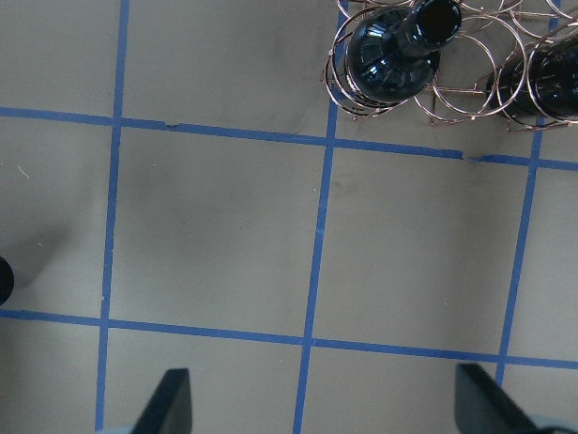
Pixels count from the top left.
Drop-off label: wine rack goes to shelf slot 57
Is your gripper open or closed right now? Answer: The gripper is open, with its two fingers far apart at the bottom of the view.
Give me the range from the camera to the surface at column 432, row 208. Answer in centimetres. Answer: 50.6 cm.
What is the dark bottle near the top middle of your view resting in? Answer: It is resting in a copper-coloured wire rack made of looped wire.
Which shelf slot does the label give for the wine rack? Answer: Slot 57
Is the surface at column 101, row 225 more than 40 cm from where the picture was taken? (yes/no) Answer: Yes.
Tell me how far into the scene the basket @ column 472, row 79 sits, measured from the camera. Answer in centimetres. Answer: 48.9 cm.
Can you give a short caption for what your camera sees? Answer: Dark bottles in a coiled wire holder on a pale surface marked with a blue grid.
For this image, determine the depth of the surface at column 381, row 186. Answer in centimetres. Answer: 50.3 cm.
